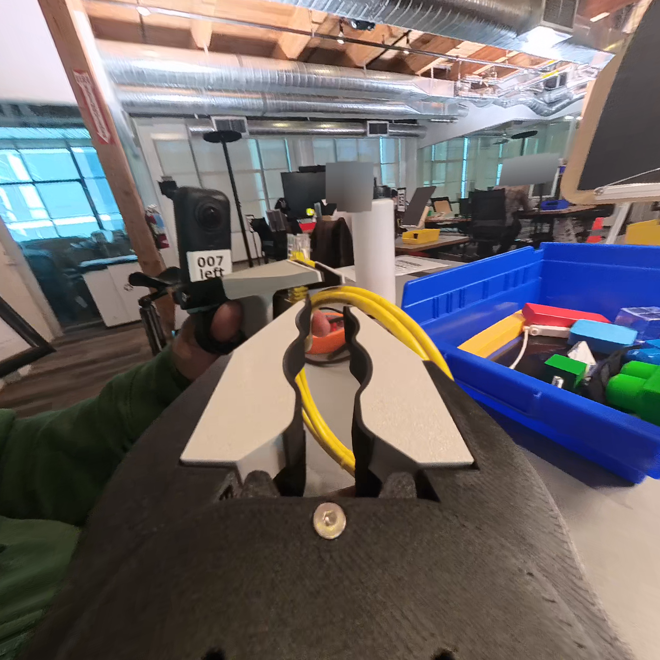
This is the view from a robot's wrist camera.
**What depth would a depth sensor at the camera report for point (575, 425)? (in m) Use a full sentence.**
Point (575, 425) appears at a camera distance of 0.18 m.

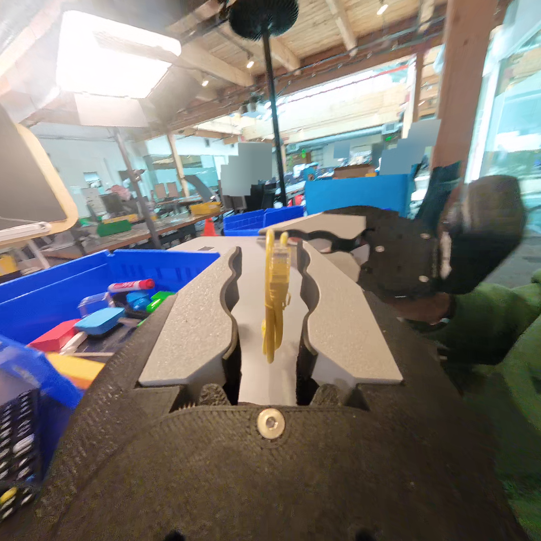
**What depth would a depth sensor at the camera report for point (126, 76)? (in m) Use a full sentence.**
Point (126, 76) appears at a camera distance of 0.56 m.

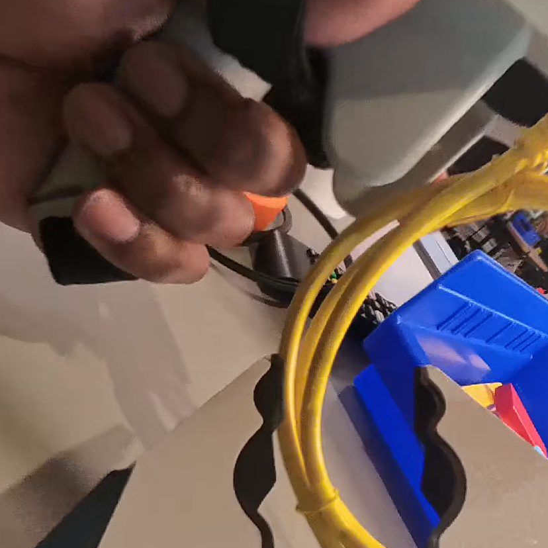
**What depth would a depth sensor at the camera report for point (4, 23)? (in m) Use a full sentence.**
Point (4, 23) appears at a camera distance of 0.15 m.

